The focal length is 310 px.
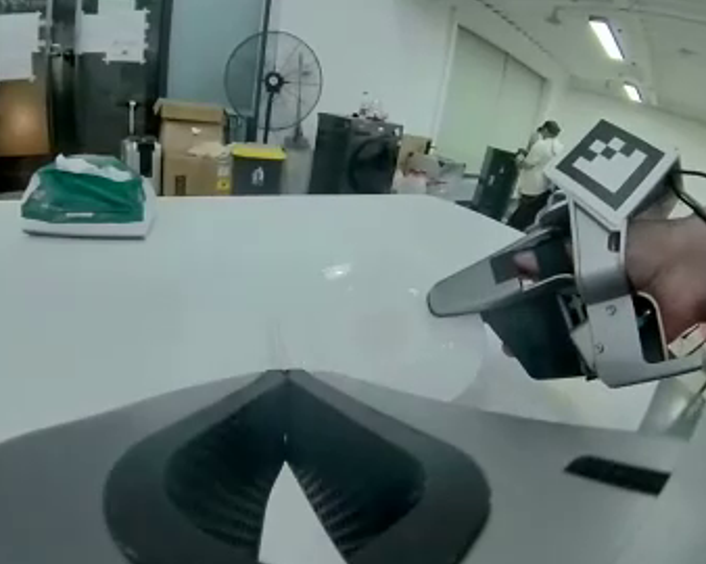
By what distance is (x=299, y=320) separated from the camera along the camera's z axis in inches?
11.13

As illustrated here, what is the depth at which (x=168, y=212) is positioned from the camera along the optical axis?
40.4cm

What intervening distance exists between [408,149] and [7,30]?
13.501 feet

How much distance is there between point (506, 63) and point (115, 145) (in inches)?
207.69

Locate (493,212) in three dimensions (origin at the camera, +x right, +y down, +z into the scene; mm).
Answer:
(2007, -916, 4346)

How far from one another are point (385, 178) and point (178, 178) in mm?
1717

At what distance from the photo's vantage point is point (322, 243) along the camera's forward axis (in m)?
0.431

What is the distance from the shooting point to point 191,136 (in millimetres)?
1932

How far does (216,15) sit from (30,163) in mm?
2109

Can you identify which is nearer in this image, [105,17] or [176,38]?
[105,17]

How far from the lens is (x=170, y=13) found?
165.2 centimetres

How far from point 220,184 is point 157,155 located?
482mm

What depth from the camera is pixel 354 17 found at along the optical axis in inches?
91.98

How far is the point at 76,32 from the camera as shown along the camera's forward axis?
130.5cm

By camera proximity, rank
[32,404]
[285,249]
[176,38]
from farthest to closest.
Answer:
[176,38]
[285,249]
[32,404]

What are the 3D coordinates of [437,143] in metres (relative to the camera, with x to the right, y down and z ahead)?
(1.150, -1.738, 3.845)

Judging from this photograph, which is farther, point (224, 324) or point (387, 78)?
point (387, 78)

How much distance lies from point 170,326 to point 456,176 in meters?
3.749

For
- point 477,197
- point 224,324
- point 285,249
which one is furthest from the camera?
point 477,197

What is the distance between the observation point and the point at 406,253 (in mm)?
460

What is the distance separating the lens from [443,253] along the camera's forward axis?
49.4 cm

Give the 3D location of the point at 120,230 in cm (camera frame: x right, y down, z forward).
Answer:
(-26.8, -5.1, 29.8)

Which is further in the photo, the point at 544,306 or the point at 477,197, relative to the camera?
the point at 477,197
